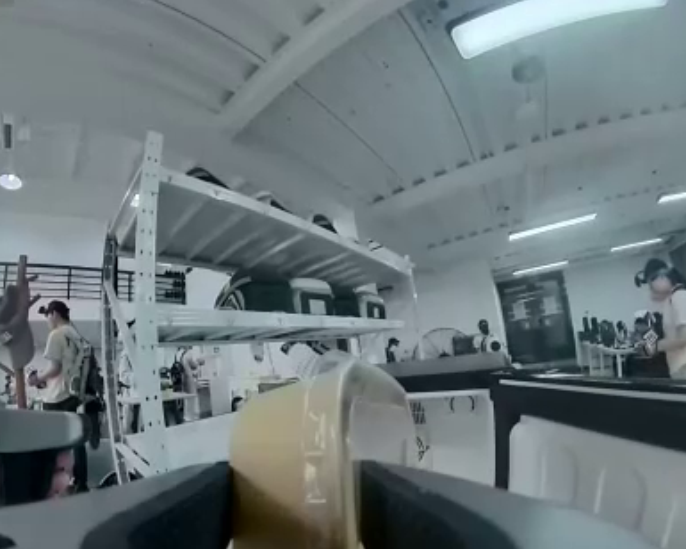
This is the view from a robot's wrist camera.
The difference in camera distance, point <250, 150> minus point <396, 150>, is -0.50 m.
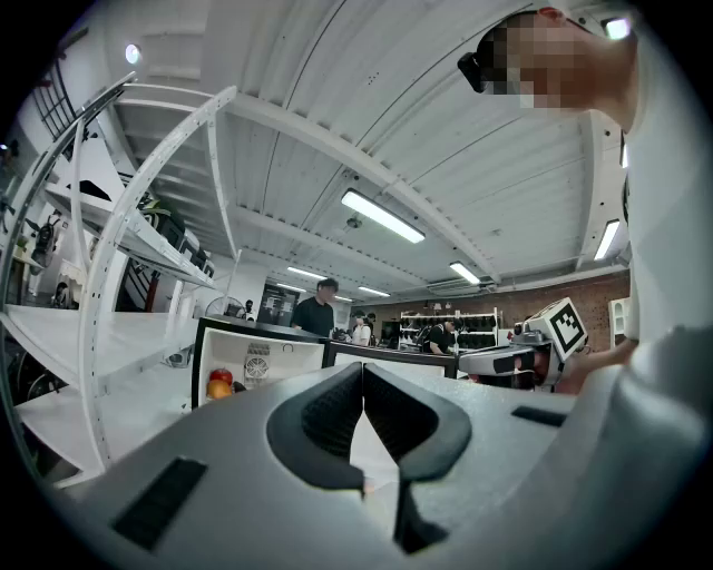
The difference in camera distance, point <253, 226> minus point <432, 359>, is 2.54 m.
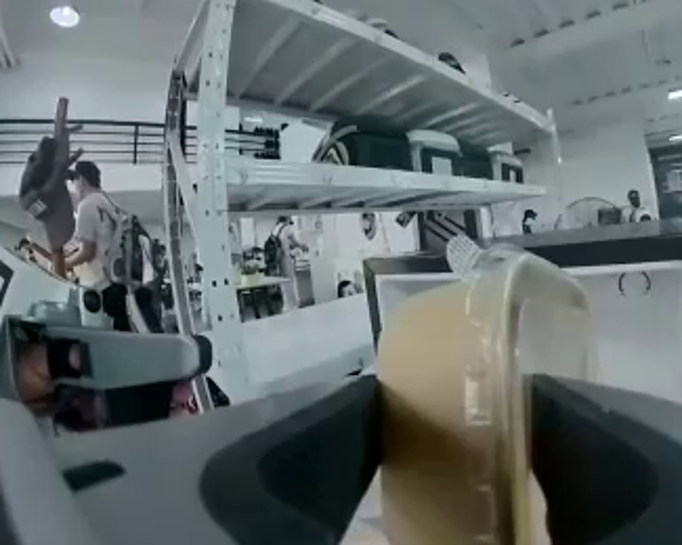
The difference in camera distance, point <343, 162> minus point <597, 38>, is -0.55 m.
